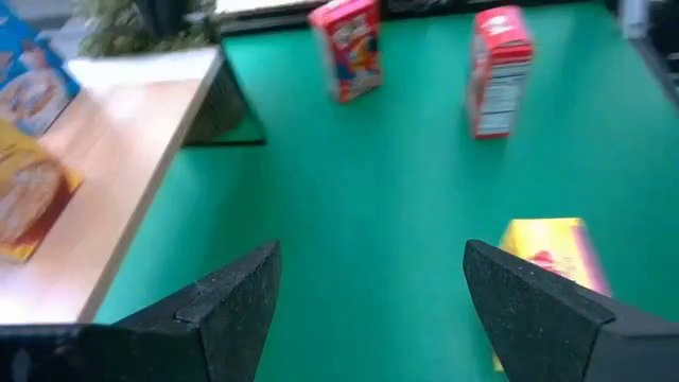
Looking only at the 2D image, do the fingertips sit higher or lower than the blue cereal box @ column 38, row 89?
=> lower
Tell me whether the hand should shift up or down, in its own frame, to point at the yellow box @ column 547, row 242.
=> down
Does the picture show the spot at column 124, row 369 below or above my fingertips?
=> below
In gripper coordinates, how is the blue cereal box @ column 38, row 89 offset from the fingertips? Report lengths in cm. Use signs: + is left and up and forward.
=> (28.5, 4.0, 22.3)
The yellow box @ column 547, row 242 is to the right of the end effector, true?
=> yep
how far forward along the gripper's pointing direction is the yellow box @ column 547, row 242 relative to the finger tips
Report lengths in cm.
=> 8.6
